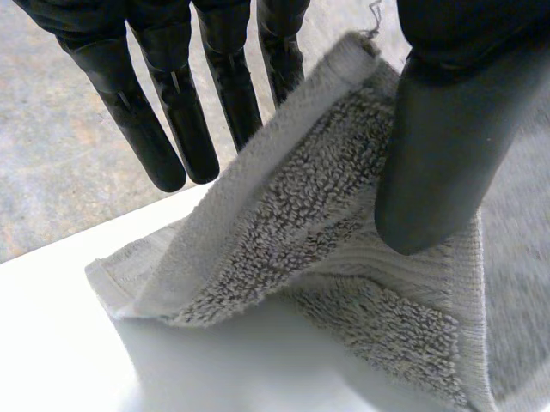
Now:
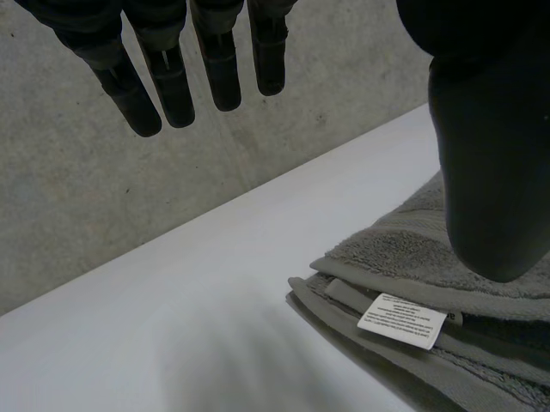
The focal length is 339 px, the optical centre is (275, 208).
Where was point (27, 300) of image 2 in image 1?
[50, 242]
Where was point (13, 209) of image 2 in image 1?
[45, 148]
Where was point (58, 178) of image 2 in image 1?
[92, 121]
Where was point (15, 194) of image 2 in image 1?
[49, 133]
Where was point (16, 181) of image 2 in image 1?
[51, 120]
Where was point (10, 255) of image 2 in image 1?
[38, 194]
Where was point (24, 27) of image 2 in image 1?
out of view
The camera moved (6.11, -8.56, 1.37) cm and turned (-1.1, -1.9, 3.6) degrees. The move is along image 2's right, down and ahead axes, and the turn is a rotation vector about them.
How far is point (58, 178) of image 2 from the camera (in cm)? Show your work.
In image 1: (92, 121)
Lens distortion: small
Without the rotation = (92, 121) rotated by (1.1, 1.9, -3.6) degrees = (100, 127)
Disparity in y = 127 - 178 = -51 px
Pixels from centre = 127 - 208 = -81 px
Depth = (focal length * move down - pixels from centre * move ahead) / disparity = (339 * (-8.56) - (-81) * 1.37) / (-51) = (-2901.84 - (-110.97)) / (-51) = -2790.87 / (-51) = 54.7 cm
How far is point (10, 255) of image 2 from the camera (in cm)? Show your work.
In image 1: (38, 194)
Lens distortion: small
Without the rotation = (38, 194) rotated by (1.1, 1.9, -3.6) degrees = (54, 202)
Disparity in y = 202 - 255 = -53 px
Pixels from centre = 202 - 208 = -6 px
Depth = (focal length * move down - pixels from centre * move ahead) / disparity = (339 * (-8.56) - (-6) * 1.37) / (-53) = (-2901.84 - (-8.22)) / (-53) = -2893.62 / (-53) = 54.6 cm
